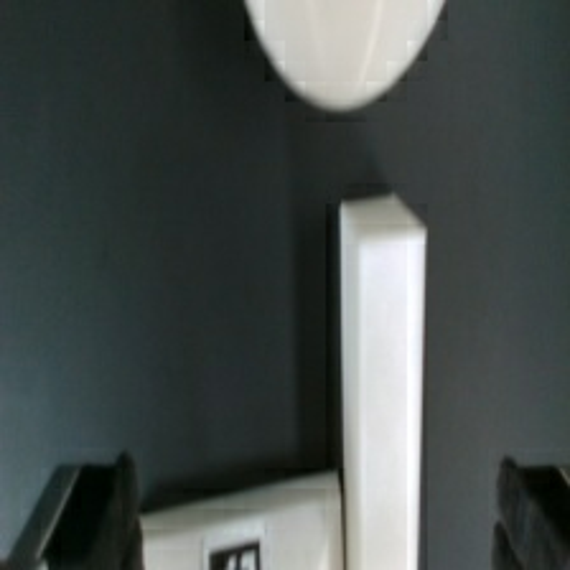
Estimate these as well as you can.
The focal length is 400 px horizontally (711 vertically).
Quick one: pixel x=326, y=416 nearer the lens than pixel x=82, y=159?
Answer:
no
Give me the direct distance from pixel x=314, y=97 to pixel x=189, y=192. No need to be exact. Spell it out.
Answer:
six centimetres
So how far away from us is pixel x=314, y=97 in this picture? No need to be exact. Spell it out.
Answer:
eleven centimetres
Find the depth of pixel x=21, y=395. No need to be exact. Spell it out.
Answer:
fifteen centimetres
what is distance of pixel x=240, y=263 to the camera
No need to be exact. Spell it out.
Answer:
fifteen centimetres
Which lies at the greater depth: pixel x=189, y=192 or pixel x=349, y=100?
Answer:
pixel x=189, y=192
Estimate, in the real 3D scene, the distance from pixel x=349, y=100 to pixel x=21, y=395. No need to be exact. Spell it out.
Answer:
fourteen centimetres
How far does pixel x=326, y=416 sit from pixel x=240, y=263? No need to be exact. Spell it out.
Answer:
five centimetres
